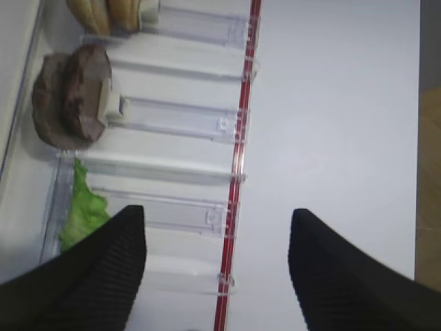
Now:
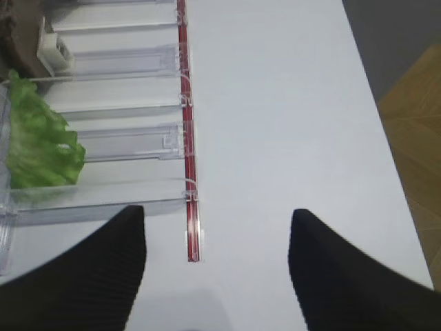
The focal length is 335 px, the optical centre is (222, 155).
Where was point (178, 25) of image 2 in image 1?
[242, 82]
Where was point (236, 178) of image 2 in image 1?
[268, 269]
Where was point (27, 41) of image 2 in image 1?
[92, 110]
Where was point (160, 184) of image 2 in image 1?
[197, 262]
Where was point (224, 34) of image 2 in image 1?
[288, 101]
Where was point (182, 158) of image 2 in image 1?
[222, 238]
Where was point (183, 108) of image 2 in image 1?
[231, 185]
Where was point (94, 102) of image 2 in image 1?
[145, 159]
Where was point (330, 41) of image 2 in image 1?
[393, 134]
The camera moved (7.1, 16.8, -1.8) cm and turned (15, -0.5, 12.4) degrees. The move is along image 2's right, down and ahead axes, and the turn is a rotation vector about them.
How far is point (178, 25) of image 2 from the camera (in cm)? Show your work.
In image 1: (242, 82)
Lens distortion: small
Without the rotation = (242, 82) rotated by (-15, 0.5, -12.4) degrees = (238, 167)
Shift in y = 167 − 25 = 142 px
Pixels from centre = 167 − 155 = 12 px
Depth = (focal length × move down − pixels from centre × move ahead) ÷ shift = (335 × 16.8 − 12 × (-1.8)) ÷ 142 = (5628 − (-21.6)) ÷ 142 = 5649.6 ÷ 142 = 39.8 cm
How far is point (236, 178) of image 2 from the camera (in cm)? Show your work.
In image 1: (268, 269)
Lens distortion: small
Without the rotation = (268, 269) rotated by (-15, 0.5, -12.4) degrees = (314, 363)
Shift in y = 363 − 178 = 185 px
Pixels from centre = 363 − 155 = 208 px
Depth = (focal length × move down − pixels from centre × move ahead) ÷ shift = (335 × 16.8 − 208 × (-1.8)) ÷ 185 = (5628 − (-374.4)) ÷ 185 = 6002.4 ÷ 185 = 32.4 cm
